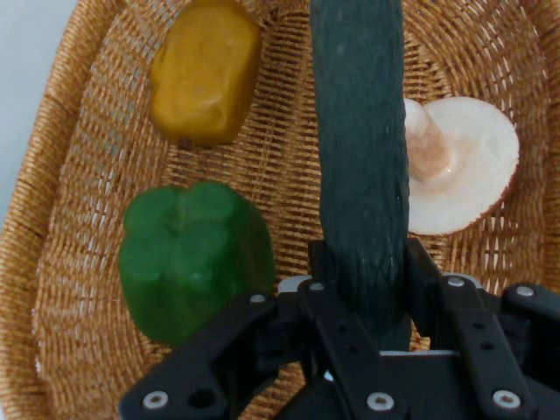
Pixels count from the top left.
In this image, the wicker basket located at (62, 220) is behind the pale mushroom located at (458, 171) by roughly 4 centimeters.
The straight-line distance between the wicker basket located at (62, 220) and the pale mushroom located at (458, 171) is 21 centimeters.
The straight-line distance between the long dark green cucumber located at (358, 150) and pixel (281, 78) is 18 centimeters.
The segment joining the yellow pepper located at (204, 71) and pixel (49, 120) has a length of 9 centimeters.
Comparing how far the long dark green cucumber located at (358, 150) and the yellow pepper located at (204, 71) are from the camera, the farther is the yellow pepper.
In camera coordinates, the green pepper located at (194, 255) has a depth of 22 centimeters.
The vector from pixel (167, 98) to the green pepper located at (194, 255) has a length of 11 centimeters.
